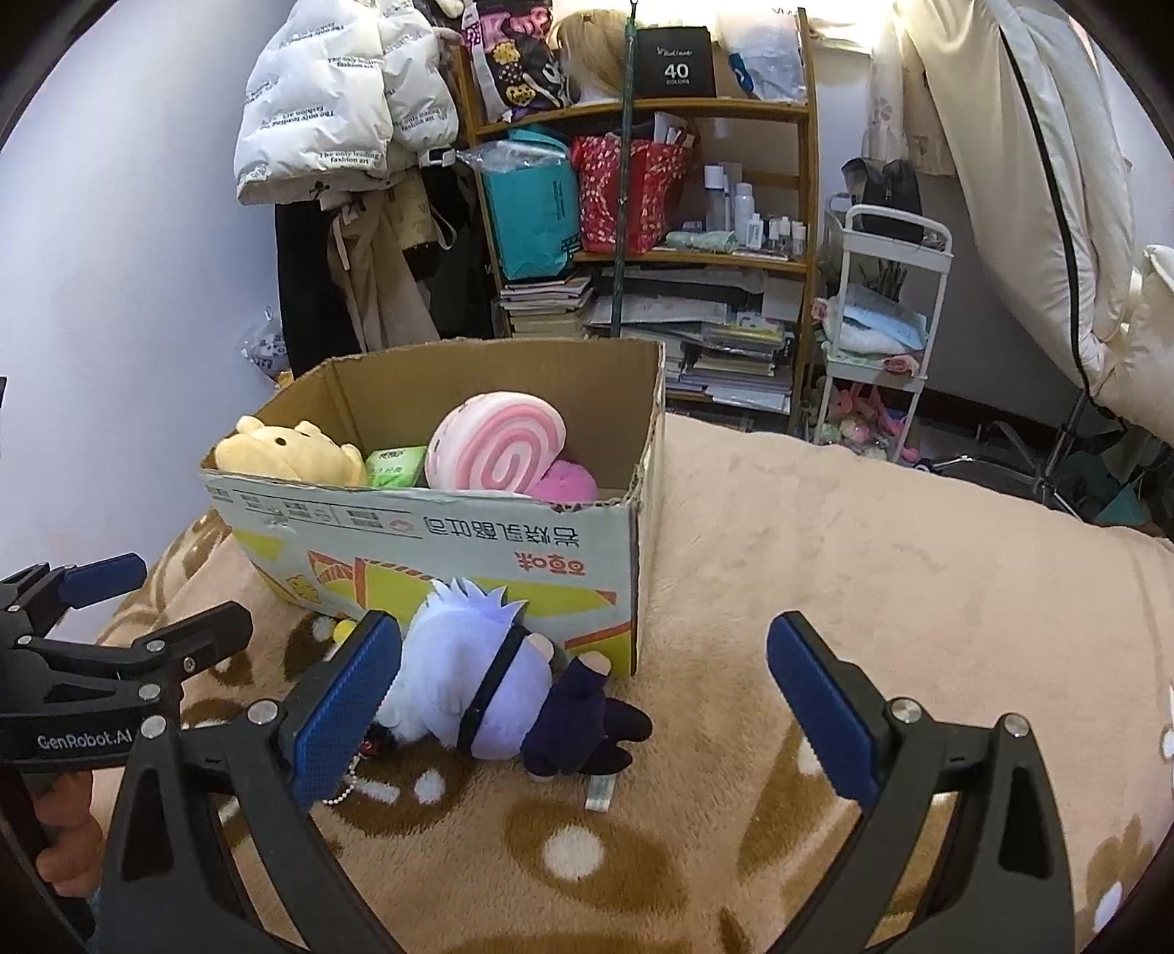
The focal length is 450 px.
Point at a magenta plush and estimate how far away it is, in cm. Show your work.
Position in the image: (573, 481)
Edge pixels: (540, 479), (597, 484)
Apparent size = sqrt((597 - 540)^2 + (484 - 479)^2) = 57 px
Real size ≈ 3.3 cm
Depth = focal length * real size / apparent size = 450 * 3.3 / 57 = 26.1 cm
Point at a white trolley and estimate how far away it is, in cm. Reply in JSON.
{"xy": [881, 309], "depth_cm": 67.6}
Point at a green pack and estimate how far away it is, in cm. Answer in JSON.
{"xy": [397, 467], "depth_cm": 29.6}
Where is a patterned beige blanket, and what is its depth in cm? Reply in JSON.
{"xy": [844, 558], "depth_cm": 24.4}
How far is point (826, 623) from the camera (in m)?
0.214
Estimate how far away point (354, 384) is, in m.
0.300
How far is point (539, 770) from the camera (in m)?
0.166
